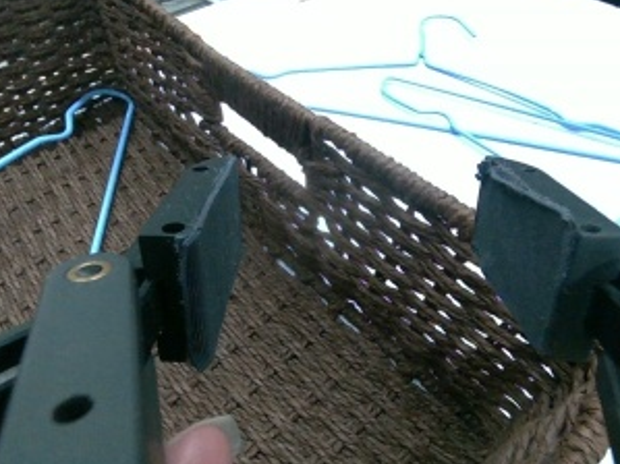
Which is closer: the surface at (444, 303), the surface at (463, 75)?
The surface at (444, 303) is closer.
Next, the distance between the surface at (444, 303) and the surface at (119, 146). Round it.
Looks like 27cm.
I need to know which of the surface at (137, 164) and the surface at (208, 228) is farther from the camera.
I think the surface at (137, 164).
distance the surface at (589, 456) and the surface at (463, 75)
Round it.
~39cm
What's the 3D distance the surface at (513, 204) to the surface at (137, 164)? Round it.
30cm or so.
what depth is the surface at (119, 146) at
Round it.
Looks like 34cm.
